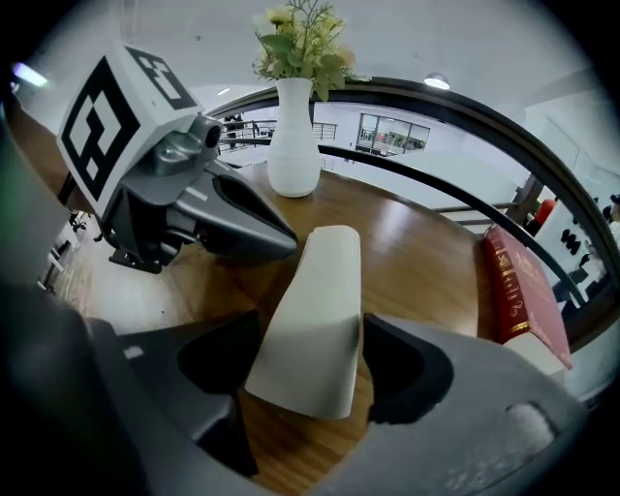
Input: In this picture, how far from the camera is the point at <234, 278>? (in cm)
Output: About 14.0 cm from the camera.
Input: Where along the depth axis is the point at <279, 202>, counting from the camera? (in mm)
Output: Its depth is about 258 mm.
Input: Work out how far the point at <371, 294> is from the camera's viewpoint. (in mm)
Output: Approximately 136 mm.
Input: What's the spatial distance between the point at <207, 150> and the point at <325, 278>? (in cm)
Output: 13.1 cm or so.
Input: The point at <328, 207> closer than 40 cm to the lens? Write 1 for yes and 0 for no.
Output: 1
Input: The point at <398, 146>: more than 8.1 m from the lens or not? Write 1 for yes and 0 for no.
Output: 0
